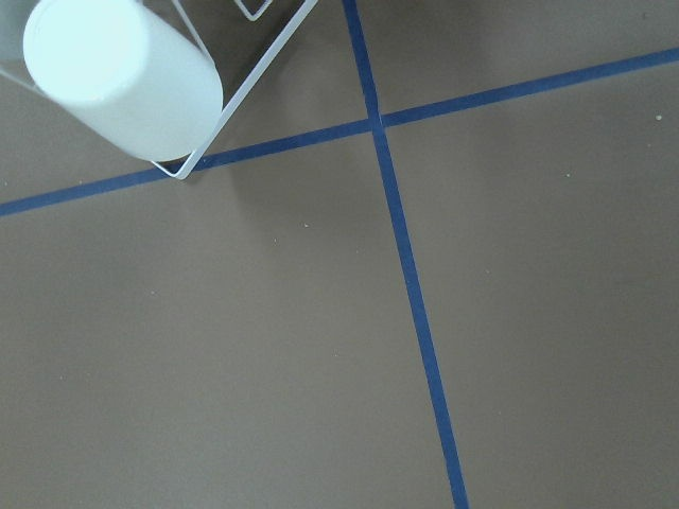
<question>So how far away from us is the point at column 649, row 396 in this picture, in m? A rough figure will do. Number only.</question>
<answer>0.35</answer>
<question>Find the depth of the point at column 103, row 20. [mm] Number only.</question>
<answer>210</answer>
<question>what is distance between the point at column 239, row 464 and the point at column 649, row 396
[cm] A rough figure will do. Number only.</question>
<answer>30</answer>
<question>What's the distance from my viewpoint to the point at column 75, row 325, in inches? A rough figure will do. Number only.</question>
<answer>15</answer>
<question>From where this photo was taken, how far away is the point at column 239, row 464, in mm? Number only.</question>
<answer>369</answer>
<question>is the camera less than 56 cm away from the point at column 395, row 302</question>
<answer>yes</answer>
